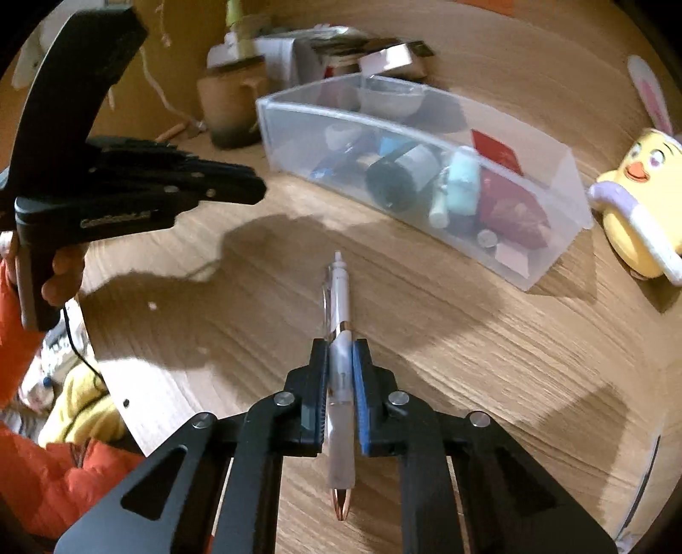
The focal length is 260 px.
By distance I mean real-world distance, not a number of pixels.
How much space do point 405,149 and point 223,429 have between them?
0.17 metres

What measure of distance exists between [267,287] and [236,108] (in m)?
0.23

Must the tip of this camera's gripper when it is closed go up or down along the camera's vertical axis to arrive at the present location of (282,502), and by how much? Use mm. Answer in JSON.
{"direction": "down", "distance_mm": 64}

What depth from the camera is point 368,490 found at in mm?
91

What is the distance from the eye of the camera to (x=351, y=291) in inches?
6.18

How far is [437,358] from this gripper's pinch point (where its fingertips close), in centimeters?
5.4

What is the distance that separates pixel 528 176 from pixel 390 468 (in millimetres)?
291

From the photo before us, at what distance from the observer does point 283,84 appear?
26.2 centimetres

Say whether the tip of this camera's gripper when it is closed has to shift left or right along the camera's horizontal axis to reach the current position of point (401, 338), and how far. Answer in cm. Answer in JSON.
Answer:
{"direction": "right", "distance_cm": 3.4}

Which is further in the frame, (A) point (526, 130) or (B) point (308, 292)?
(A) point (526, 130)

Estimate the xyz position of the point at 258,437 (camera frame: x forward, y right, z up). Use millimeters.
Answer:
(60, -21, -41)

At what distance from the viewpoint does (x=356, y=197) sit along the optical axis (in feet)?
0.67

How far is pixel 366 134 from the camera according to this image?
14.9 centimetres

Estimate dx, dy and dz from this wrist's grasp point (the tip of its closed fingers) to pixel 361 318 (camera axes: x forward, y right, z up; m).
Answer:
(0.016, 0.013, 0.017)

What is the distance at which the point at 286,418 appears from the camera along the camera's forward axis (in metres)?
0.07

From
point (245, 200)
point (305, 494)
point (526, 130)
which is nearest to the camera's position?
point (305, 494)

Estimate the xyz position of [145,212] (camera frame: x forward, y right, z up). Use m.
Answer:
(0.086, -0.080, 0.030)

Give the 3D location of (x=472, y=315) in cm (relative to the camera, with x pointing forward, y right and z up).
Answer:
(14.4, 8.3, -1.9)

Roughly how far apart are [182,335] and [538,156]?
13.59 inches

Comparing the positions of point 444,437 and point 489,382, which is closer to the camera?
point 444,437

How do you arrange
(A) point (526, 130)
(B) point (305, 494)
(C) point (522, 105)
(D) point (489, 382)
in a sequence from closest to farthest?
(B) point (305, 494) < (D) point (489, 382) < (A) point (526, 130) < (C) point (522, 105)

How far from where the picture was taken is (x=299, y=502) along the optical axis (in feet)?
0.29

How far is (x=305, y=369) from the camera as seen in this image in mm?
97

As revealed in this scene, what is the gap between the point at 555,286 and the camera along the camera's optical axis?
0.500 feet

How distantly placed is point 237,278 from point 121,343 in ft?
0.33

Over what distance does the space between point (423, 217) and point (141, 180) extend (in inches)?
6.79

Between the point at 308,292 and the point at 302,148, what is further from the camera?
the point at 302,148
